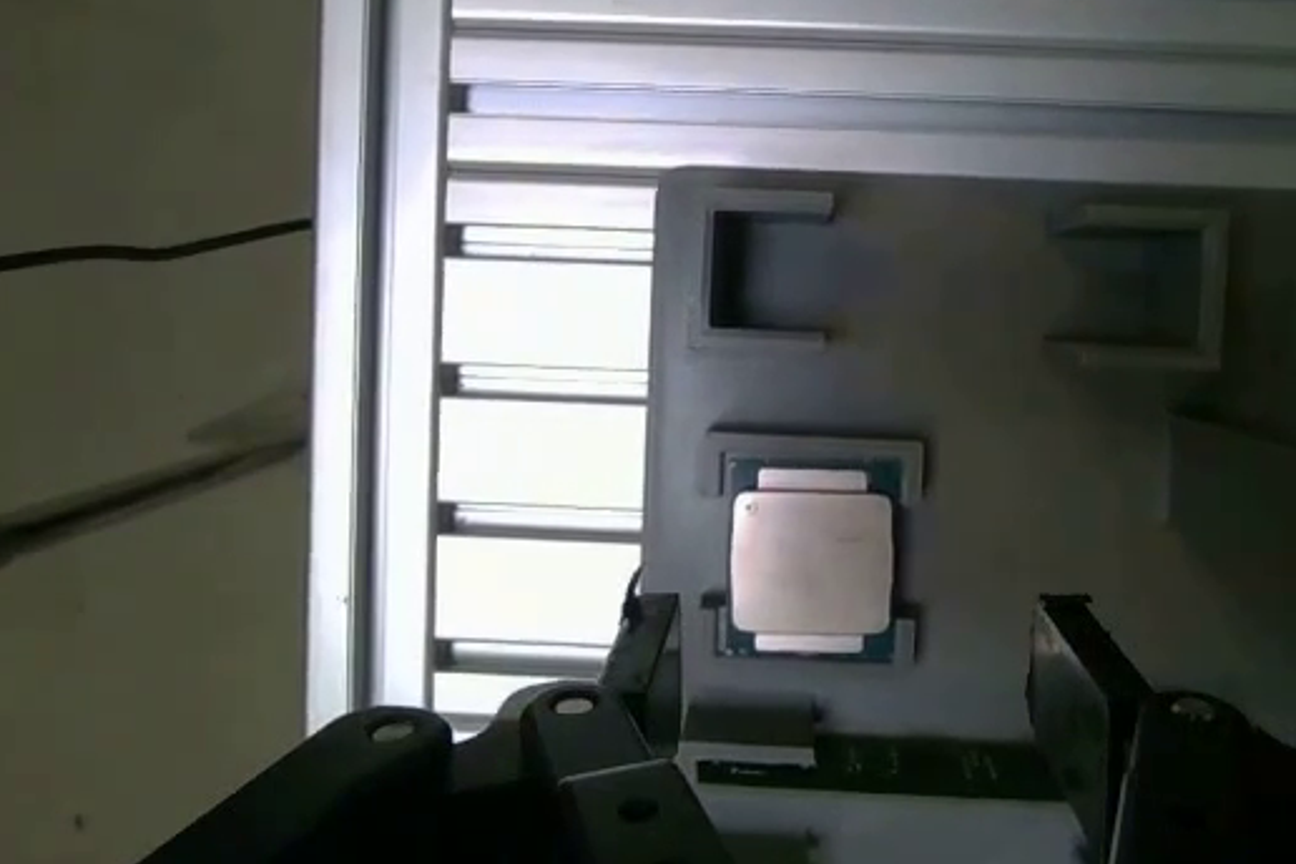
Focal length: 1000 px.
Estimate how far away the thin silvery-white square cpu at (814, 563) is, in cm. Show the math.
Real span: about 4.2 cm
Edges: (732, 563), (892, 563)
Span in the image = 892 - 732 = 160 px
Distance from the camera = focal length * real span / span in the image = 1000 * 4.2 / 160 = 26.2 cm
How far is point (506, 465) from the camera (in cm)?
28.1
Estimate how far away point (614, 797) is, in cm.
8.8
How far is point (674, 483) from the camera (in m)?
0.273
